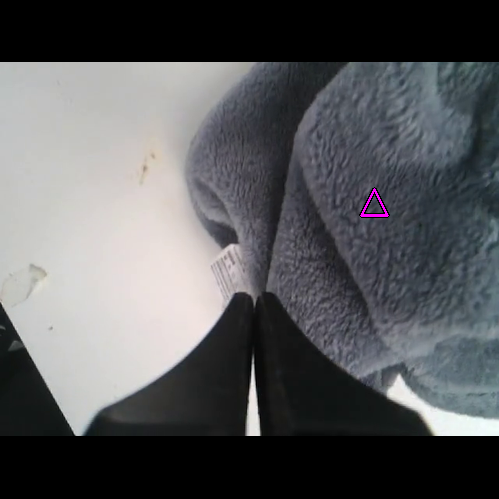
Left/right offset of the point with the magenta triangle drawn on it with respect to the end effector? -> 3.8 cm right
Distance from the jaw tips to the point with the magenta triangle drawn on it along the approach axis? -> 1.6 cm
